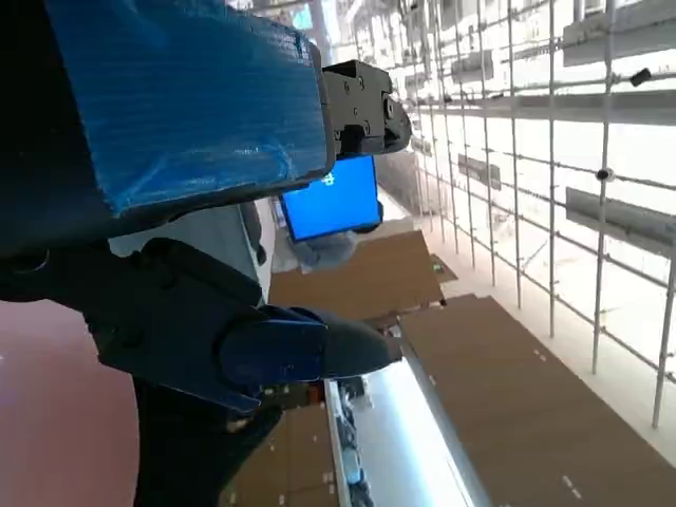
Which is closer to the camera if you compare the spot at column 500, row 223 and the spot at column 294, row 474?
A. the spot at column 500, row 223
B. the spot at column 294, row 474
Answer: B
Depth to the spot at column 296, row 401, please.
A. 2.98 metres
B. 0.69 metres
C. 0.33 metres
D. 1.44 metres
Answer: A
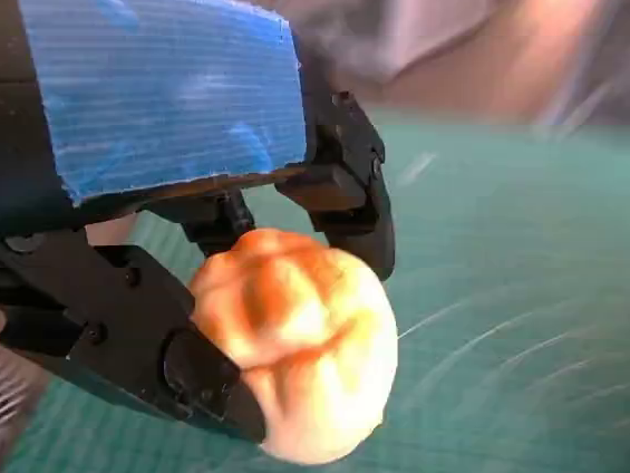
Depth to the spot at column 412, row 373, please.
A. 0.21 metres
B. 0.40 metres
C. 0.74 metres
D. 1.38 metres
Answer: A
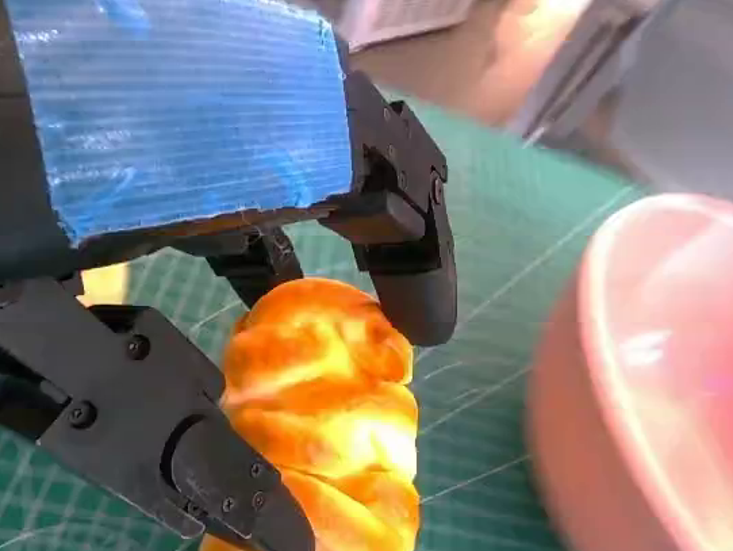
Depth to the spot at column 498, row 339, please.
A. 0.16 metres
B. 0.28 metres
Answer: B
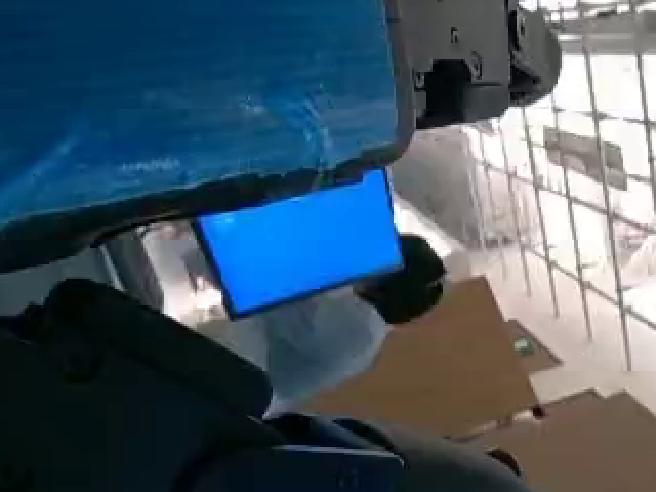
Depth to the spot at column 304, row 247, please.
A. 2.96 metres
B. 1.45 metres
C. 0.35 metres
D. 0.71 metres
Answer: B
